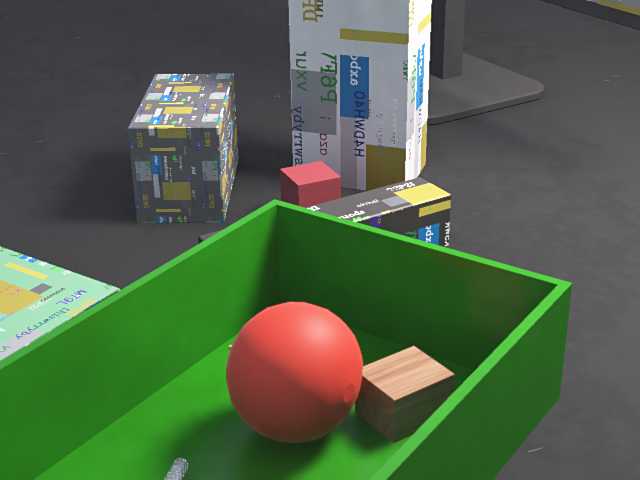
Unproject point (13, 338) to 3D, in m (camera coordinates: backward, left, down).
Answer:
(-0.626, 0.183, 0.059)

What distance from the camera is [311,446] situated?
1.830 feet

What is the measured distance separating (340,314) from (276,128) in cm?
36.3

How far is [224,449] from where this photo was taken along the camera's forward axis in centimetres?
55.6

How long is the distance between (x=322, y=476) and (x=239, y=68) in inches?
27.55

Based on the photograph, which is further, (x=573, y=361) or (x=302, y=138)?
(x=302, y=138)

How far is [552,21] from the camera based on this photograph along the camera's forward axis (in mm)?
1311

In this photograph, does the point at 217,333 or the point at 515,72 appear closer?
the point at 217,333

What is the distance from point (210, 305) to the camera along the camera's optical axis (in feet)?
2.060

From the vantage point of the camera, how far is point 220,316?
0.639 metres

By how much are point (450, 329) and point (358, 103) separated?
0.267m

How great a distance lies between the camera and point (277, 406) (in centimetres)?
52.1

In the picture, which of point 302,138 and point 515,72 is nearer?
point 302,138

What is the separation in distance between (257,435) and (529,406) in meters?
0.147

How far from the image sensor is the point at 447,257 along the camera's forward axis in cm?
59.9

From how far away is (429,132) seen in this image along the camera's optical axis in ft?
3.198

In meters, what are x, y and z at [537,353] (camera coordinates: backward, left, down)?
(-0.545, -0.113, 0.059)
